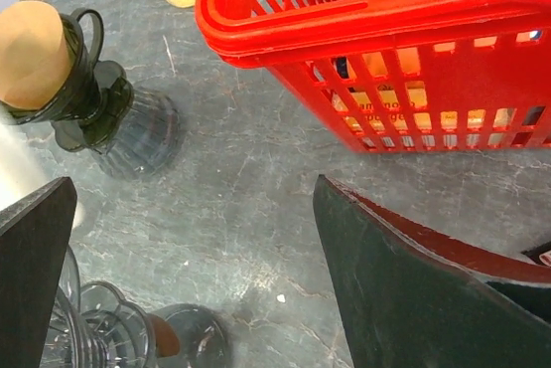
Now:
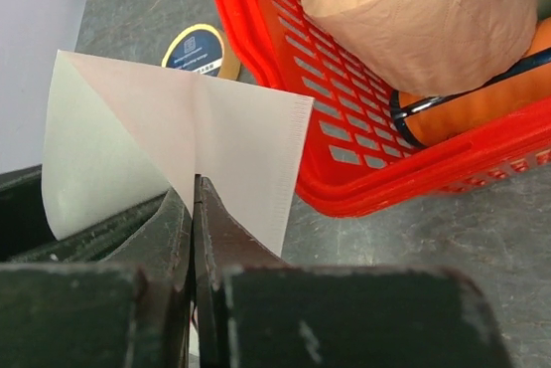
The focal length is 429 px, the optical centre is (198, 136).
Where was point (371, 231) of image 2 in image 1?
[277, 164]
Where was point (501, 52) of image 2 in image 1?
hidden
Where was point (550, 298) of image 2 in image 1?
hidden
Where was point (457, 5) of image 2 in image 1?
out of view
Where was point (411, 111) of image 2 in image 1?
hidden
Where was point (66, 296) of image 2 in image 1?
on the gripper
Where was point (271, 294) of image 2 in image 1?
on the gripper
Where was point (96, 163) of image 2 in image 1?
out of view
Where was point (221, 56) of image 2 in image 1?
out of view
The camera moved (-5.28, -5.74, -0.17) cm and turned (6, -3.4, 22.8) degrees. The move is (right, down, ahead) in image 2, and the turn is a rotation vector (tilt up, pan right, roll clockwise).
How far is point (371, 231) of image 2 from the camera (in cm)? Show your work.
In image 1: (277, 164)
Lens distortion: small
With the camera's turn undone = (277, 164) rotated by (-6, 3.4, -22.8) degrees = (318, 170)
Parallax in y = 170 - 231 = -61 px
Pixels from centre = 170 - 136 = 34 px
Depth = (focal length · move down - pixels from centre · move ahead) / parallax = (429 · (-5.74) - 34 · (-0.17)) / (-61) = (-2462.46 - (-5.78)) / (-61) = -2456.68 / (-61) = 40.3 cm
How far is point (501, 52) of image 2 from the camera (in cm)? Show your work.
In image 1: hidden, so can't triangulate
Depth by eye ≈ 26.4 cm
